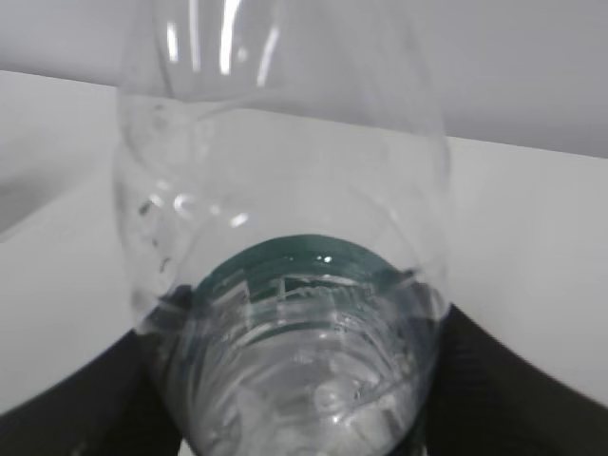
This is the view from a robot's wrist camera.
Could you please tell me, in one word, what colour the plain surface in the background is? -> White
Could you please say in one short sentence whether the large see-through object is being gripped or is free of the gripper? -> It is being gripped between the dark fingers.
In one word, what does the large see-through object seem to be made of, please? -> Plastic
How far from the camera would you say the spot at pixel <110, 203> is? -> 31.4 centimetres
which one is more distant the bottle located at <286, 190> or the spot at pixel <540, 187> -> the bottle located at <286, 190>
